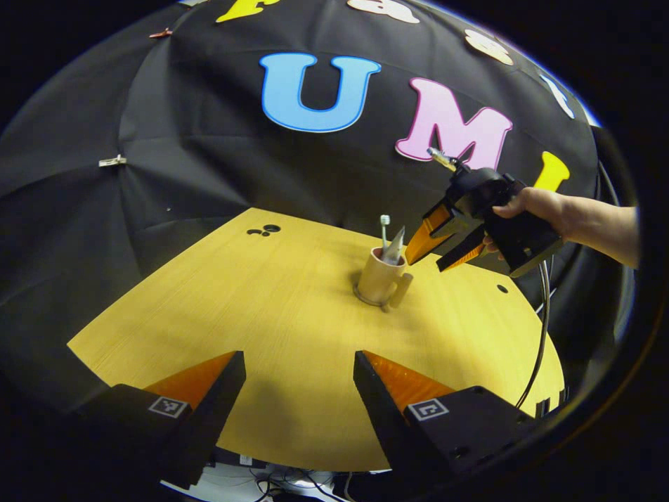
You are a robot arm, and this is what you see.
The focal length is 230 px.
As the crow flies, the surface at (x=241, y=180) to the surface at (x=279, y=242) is twenty-eight centimetres.
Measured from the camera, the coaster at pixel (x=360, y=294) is forty-six centimetres away.
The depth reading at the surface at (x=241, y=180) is sixty-four centimetres.
